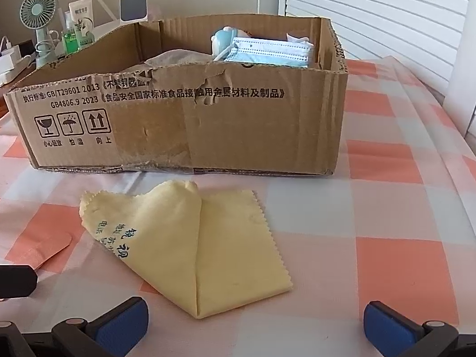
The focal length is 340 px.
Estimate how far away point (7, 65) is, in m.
0.586
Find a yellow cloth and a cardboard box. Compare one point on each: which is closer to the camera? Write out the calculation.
Yellow cloth: at (206, 252), depth ≈ 18.1 cm
Cardboard box: at (82, 114), depth ≈ 20.2 cm
Depths: 18.1 < 20.2
Closer: yellow cloth
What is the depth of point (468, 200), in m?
0.215
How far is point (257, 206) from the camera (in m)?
0.210
